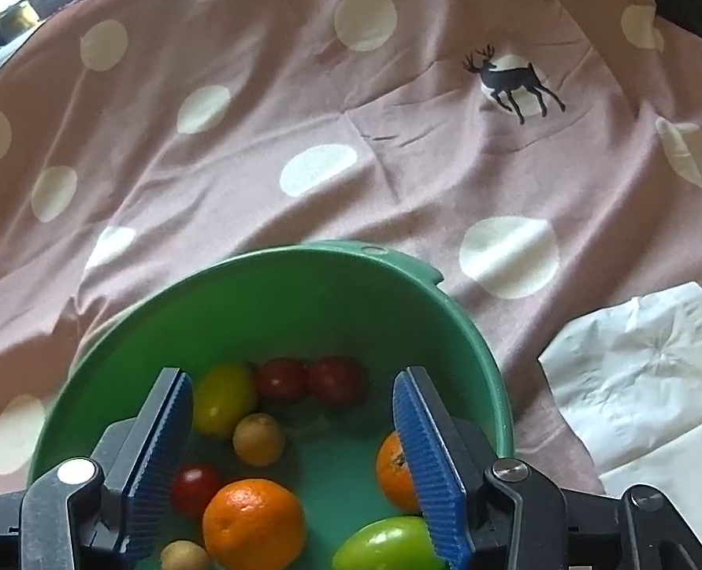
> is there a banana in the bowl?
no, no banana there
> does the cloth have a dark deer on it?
yes, there's a dark deer printed on the cloth.
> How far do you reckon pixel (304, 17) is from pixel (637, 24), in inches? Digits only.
14.2
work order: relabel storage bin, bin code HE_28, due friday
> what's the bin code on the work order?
the bin code is HE_28.
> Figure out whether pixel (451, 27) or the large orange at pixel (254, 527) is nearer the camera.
large orange at pixel (254, 527)
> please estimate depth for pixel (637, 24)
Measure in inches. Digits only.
15.0
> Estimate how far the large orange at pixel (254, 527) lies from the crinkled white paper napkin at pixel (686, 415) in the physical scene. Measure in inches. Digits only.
8.2
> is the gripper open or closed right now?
the gripper is open.
